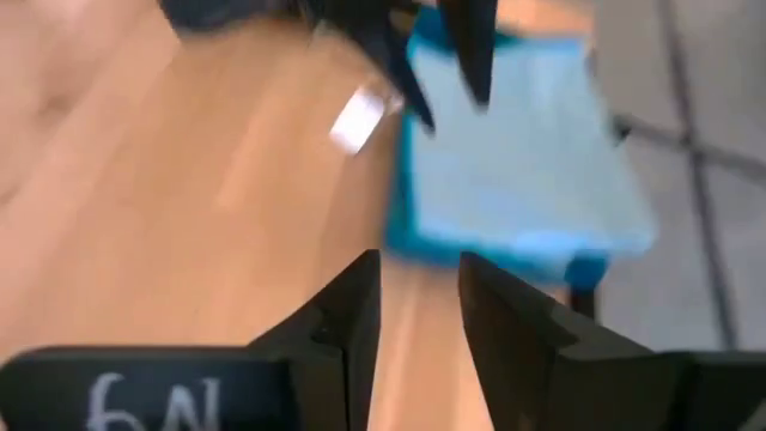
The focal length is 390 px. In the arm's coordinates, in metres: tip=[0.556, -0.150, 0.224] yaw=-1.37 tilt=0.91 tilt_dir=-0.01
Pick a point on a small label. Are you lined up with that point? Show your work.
Small label: pixel (363, 113)
Where the gripper would land if lowered straight down: (320, 379)
Offset right in the image ≈ 0.020 m
Offset up in the image ≈ 0.255 m
Image right, in the arm's axes = (cos(yaw), sin(yaw)) = (cos(-1.37), sin(-1.37)) = (0.199, -0.980)
Image up, in the arm's axes = (-sin(yaw), cos(yaw)) = (0.980, 0.199)
Move = offset right * image right + offset up * image up = 0.020 * (0.199, -0.980) + 0.255 * (0.980, 0.199) = (0.254, 0.031) m
Target = tip + move = (0.556, -0.150) + (0.254, 0.031) = (0.810, -0.119) m
Length of the move = sqrt(0.254^2 + 0.031^2) = 0.256 m
Lined up (within 0.02 m)? 0.256 >= 0.02, so no
